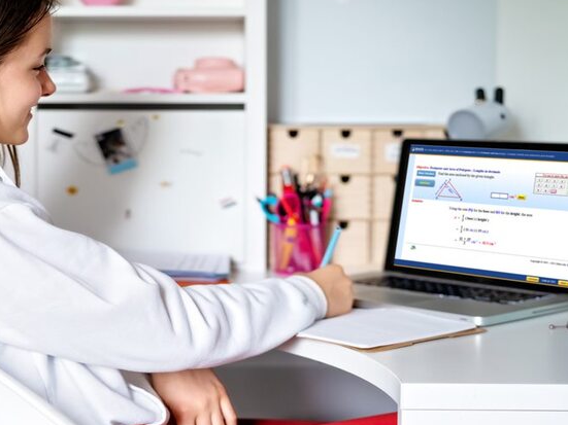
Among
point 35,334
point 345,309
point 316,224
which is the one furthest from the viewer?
point 316,224

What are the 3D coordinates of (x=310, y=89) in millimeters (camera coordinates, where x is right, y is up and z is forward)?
(61, 284, 2144)

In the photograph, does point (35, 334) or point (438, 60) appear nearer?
point (35, 334)

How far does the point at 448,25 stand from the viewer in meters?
2.15

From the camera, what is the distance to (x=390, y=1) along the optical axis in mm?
2139

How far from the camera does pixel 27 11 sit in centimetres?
115

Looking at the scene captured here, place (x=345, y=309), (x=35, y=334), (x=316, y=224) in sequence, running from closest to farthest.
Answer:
(x=35, y=334)
(x=345, y=309)
(x=316, y=224)

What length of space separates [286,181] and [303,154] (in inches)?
3.2

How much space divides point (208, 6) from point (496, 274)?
0.86 metres

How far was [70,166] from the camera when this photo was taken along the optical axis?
199 centimetres

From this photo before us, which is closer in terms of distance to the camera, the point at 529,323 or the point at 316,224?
the point at 529,323

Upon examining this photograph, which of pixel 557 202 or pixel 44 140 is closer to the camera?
pixel 557 202

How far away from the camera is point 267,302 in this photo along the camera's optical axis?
1.19 m

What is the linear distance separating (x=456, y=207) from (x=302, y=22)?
2.37ft

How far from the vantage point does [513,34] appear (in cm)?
217

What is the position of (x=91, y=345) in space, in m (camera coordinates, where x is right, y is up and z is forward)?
(-0.21, -0.14, 0.99)

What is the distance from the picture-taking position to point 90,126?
6.51 feet

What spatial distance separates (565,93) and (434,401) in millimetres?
1344

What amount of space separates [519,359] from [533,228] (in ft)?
1.32

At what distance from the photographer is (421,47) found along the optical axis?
84.9 inches

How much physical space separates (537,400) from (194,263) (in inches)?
36.3

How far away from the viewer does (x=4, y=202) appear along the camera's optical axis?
985 mm

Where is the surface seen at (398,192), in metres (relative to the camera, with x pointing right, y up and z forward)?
(0.20, 0.03, 1.66)
